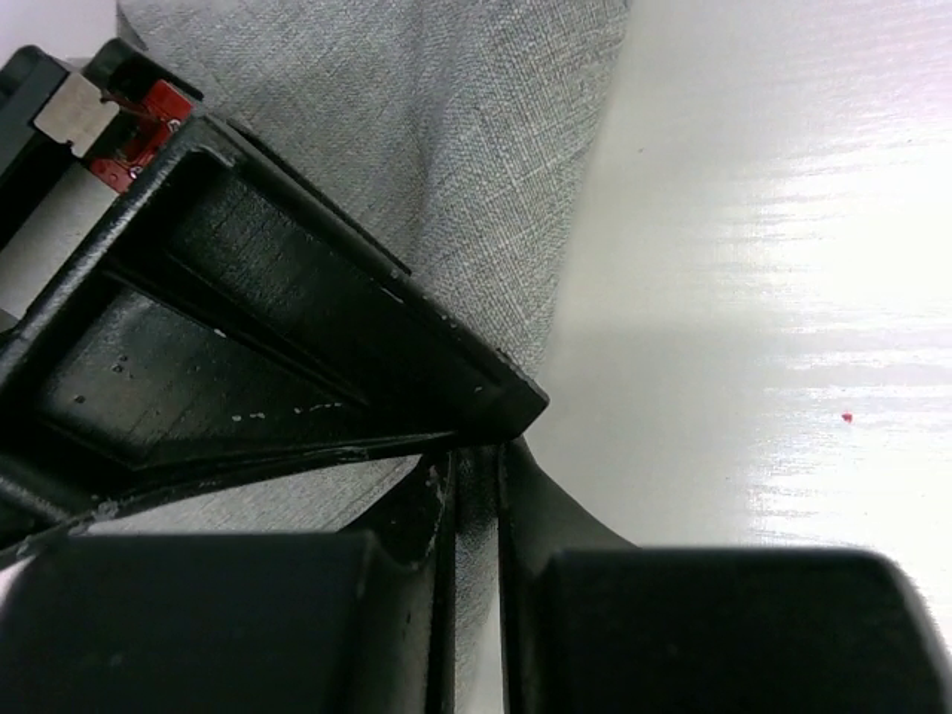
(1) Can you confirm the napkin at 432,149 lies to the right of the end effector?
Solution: nope
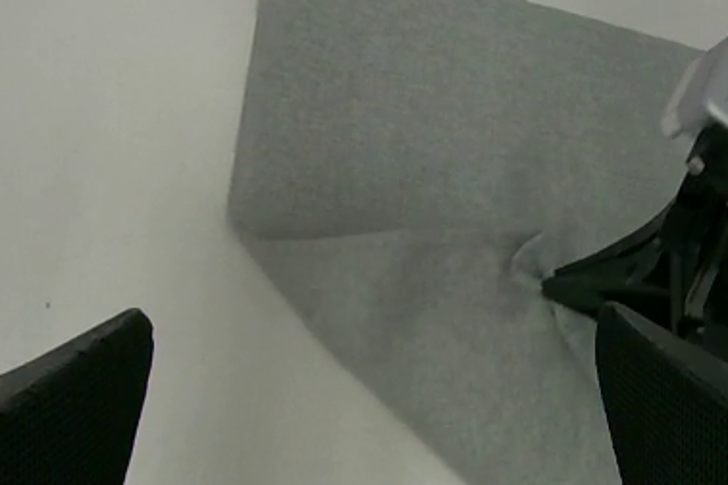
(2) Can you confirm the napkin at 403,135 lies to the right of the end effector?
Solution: yep
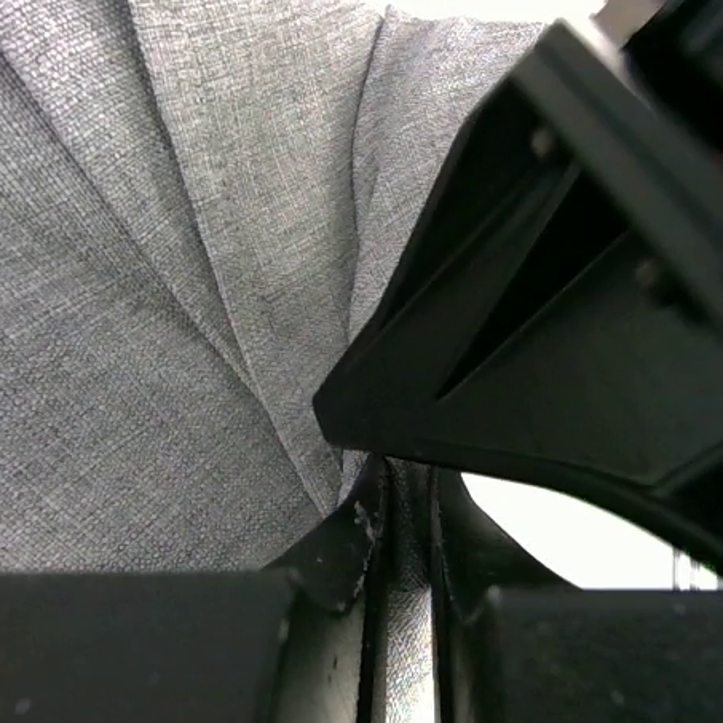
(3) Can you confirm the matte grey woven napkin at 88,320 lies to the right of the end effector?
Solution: nope
